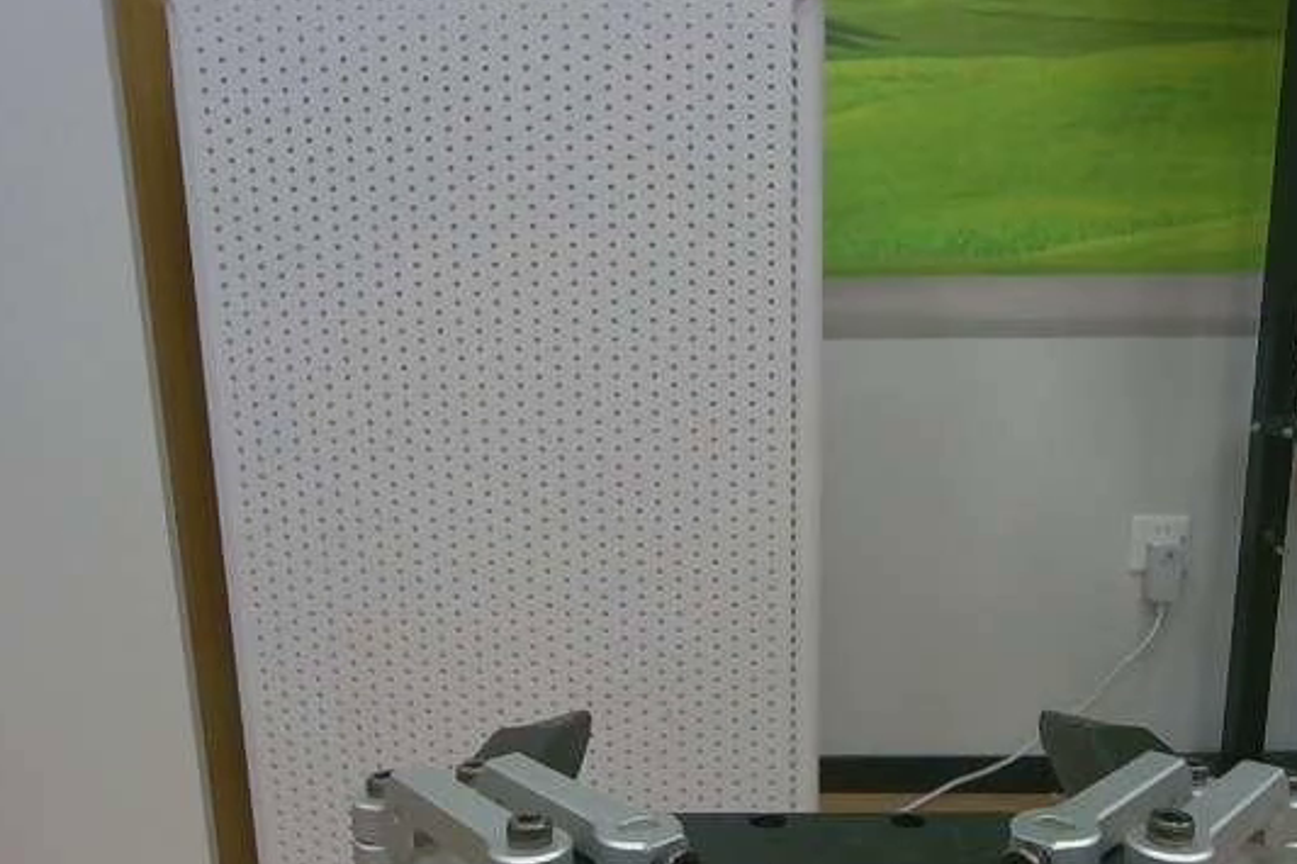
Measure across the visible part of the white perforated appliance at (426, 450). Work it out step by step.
Physical size ~ 53.9 cm
Edge pixels: (215, 450), (816, 450)
Size in pixels = 816 - 215 = 601 px
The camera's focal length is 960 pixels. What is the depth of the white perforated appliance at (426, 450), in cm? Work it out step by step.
Distance = focal length * physical size / size in pixels = 960 * 53.9 / 601 = 86.1 cm
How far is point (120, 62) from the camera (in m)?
0.822
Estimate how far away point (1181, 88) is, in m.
1.260
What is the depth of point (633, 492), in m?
0.853
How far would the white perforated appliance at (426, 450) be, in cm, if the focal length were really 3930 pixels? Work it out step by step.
Distance = focal length * physical size / size in pixels = 3930 * 53.9 / 601 = 352.5 cm
